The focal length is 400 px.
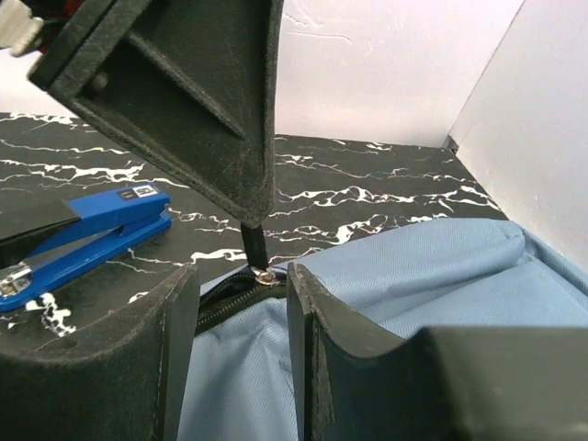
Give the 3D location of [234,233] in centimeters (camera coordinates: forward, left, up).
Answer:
(36.5, 5.5, -1.2)

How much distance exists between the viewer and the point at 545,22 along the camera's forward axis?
0.506 m

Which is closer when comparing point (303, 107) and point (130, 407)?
point (130, 407)

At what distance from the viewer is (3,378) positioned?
0.126 ft

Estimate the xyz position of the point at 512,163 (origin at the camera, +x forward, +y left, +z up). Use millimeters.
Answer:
(540, -282, 74)

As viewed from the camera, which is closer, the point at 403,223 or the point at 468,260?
the point at 468,260

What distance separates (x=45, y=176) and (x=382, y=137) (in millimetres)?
464

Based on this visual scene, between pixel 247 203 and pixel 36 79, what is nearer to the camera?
pixel 36 79

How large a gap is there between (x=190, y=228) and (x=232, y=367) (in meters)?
0.193

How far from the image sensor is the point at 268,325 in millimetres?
196

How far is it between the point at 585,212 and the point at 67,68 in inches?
20.25

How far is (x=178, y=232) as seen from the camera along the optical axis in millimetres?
349

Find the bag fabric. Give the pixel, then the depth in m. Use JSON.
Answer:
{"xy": [441, 266], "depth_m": 0.257}

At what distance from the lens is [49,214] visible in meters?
0.256

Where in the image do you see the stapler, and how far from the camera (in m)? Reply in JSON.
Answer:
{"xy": [73, 234], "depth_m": 0.271}

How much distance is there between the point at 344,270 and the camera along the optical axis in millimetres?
246

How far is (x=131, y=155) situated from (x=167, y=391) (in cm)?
36.2

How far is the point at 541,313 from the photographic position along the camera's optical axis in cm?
24.4

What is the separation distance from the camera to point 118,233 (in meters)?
0.316
